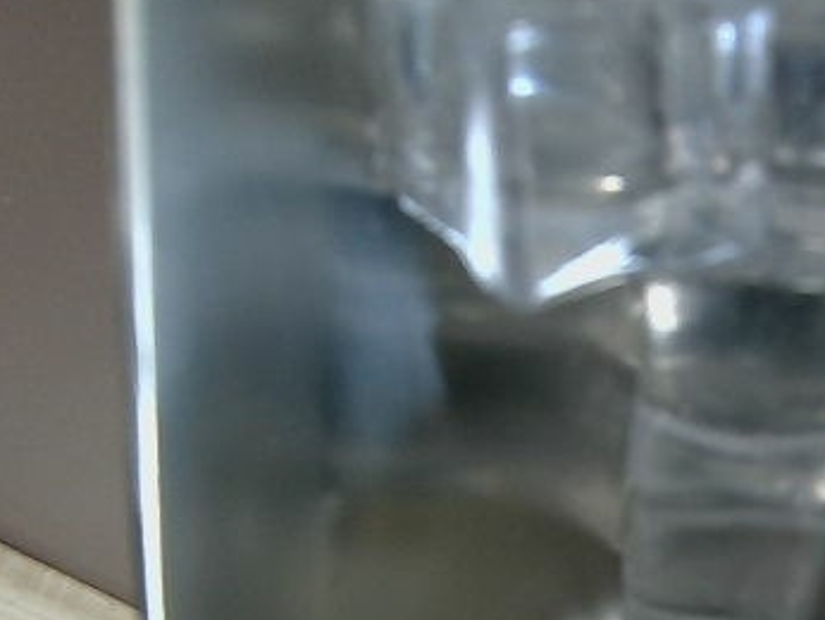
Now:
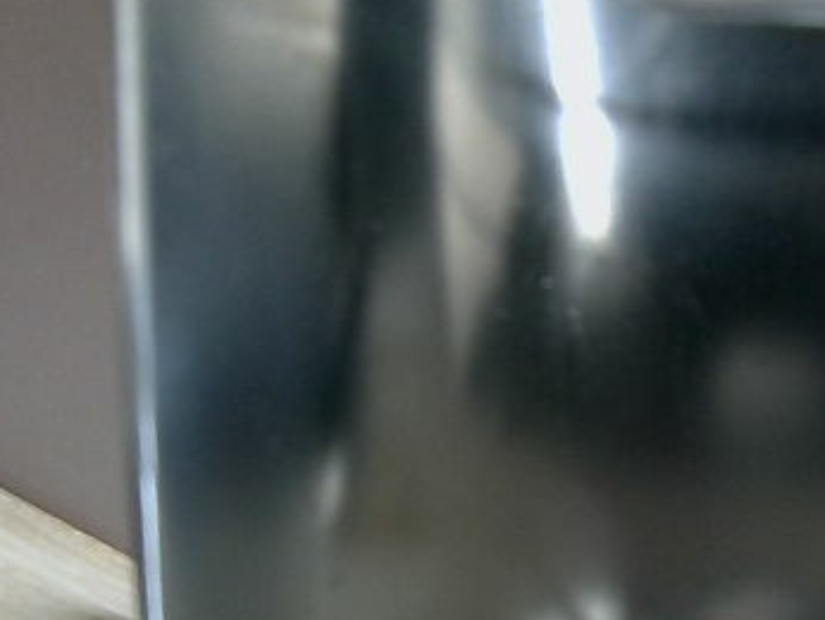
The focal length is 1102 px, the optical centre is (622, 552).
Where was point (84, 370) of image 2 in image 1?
hidden
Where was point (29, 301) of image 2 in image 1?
[108, 410]
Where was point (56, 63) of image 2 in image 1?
[112, 174]
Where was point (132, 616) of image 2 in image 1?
out of view
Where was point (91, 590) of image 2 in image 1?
out of view
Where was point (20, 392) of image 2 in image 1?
[106, 498]
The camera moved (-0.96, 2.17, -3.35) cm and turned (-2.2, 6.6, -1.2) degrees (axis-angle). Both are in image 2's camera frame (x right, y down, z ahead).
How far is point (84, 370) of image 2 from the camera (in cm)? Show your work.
Match in image 1: hidden, so can't triangulate
Depth by eye ≈ 42.1 cm
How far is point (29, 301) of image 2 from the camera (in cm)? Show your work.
Match in image 1: (108, 410)
Lens distortion: small
Corrected for the turn = (108, 410) rotated by (2.2, -6.6, 1.2) degrees = (-56, 343)
Parallax in x = -56 - 29 = -85 px
Pixels from centre = -56 - 622 = -678 px
Depth = (focal length * move right - pixels from centre * move ahead) / parallax = (1102 * (-0.96) - (-678) * (-3.35)) / (-85) = (-1057.92 - 2271.3) / (-85) = -3329.22 / (-85) = 39.2 cm
